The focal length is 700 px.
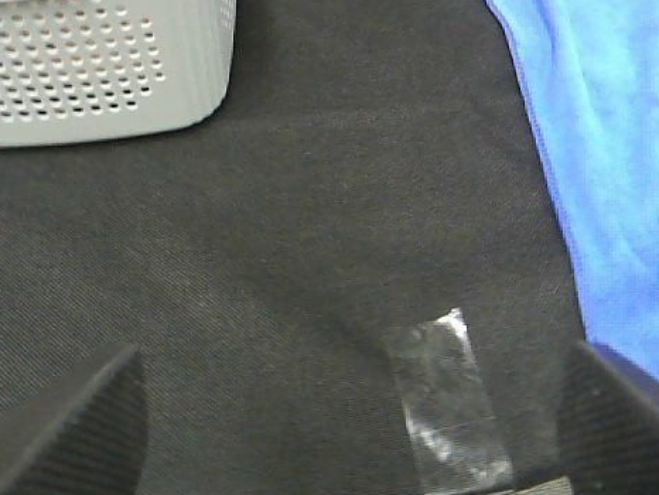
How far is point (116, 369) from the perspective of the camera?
107mm

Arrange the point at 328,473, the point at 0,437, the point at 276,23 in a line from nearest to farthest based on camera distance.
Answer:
the point at 0,437
the point at 328,473
the point at 276,23

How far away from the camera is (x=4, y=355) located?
0.386 metres

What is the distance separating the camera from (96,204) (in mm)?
436

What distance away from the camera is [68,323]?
1.296 feet

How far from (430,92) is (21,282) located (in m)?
0.288

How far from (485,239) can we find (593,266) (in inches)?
2.51

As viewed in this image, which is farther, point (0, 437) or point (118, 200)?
point (118, 200)

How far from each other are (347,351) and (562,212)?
16.2 centimetres

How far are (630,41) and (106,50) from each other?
1.206ft

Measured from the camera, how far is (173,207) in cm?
43.5

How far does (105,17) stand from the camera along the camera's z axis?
38.0 cm

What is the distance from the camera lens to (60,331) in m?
0.393

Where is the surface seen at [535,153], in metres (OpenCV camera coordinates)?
(0.136, -0.062, 0.456)

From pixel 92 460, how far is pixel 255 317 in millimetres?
296

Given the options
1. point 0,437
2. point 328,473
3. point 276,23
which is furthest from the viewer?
point 276,23

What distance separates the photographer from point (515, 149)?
0.458 meters

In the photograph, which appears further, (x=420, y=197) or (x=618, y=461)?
(x=420, y=197)

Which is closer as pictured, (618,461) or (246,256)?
(618,461)

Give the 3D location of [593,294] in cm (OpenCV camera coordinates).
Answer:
(15.2, 2.7, 40.1)

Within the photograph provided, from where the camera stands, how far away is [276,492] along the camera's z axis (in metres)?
0.348

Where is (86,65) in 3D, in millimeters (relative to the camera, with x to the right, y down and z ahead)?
(-140, -105, 405)

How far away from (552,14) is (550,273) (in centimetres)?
22.1
